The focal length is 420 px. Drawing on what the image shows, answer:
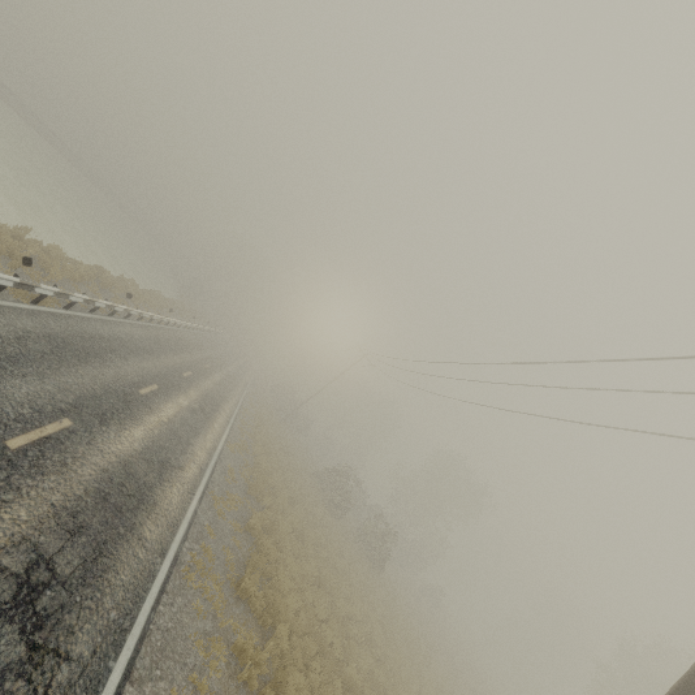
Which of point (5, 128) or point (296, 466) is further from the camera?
point (5, 128)

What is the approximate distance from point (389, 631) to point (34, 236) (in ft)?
84.9

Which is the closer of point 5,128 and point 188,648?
point 188,648

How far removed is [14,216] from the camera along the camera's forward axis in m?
19.8

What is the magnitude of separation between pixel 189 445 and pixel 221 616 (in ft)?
22.2

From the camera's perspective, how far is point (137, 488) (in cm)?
967

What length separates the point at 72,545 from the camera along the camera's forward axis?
667 centimetres

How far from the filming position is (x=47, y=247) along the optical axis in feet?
59.1

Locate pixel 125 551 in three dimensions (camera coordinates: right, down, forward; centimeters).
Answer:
(-416, 383, 775)

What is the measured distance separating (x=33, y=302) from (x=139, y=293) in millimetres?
13245

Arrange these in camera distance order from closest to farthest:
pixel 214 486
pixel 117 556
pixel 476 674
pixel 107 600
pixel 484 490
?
pixel 107 600 < pixel 117 556 < pixel 214 486 < pixel 476 674 < pixel 484 490

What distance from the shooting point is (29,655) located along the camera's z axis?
16.0ft

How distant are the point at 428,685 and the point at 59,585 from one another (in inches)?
766

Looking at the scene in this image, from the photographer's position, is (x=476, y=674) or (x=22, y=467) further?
(x=476, y=674)

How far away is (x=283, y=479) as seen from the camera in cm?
2482

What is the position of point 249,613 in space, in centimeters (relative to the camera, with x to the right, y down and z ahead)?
(-250, 679, 1047)

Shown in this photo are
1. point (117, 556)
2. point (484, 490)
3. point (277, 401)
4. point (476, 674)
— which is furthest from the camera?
point (277, 401)

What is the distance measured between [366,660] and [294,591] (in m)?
4.39
